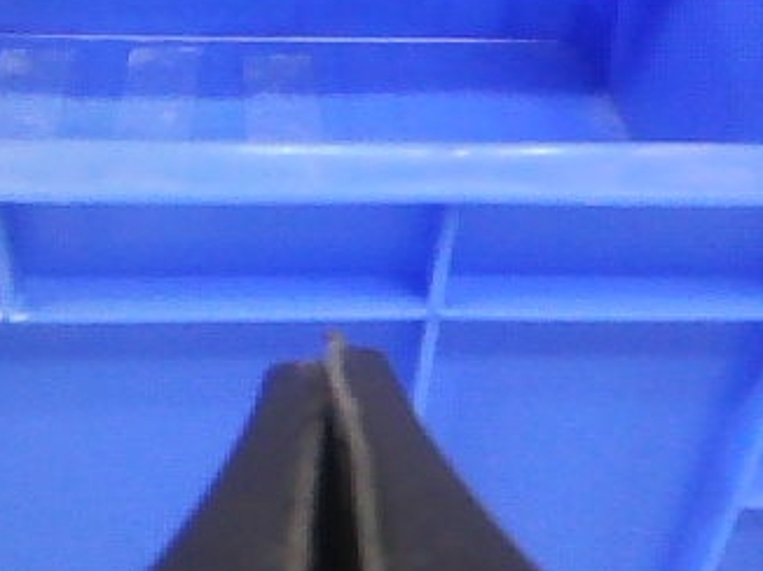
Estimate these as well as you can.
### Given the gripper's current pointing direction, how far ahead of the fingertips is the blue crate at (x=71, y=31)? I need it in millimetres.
371 mm

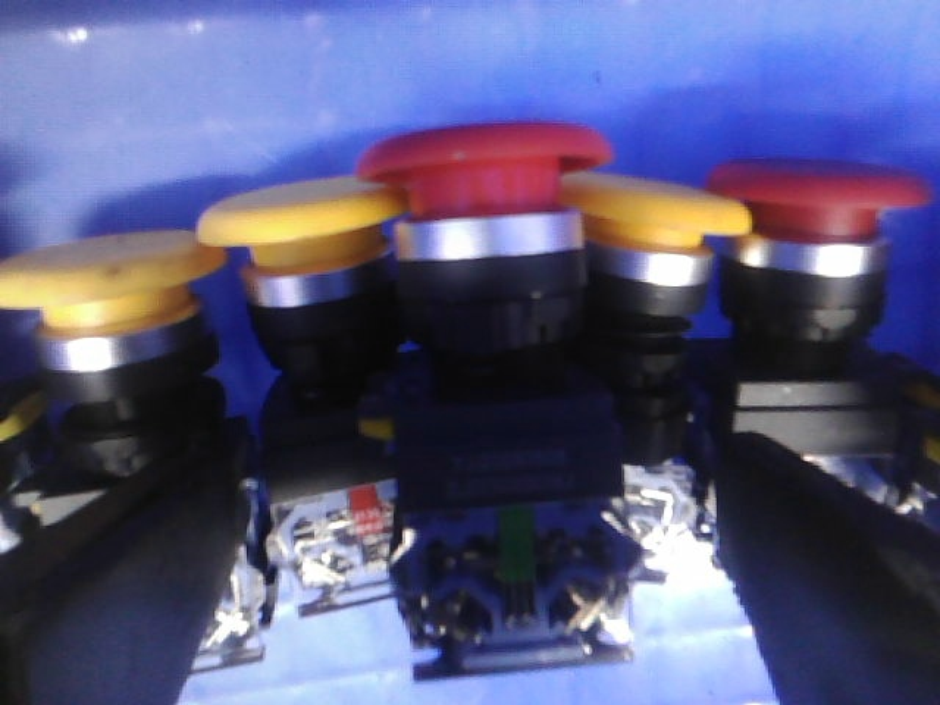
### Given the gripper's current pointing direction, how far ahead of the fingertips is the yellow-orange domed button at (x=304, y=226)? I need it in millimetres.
10 mm

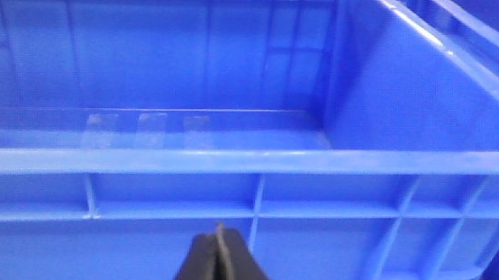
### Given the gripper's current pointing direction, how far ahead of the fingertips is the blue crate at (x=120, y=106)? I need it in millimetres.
371 mm

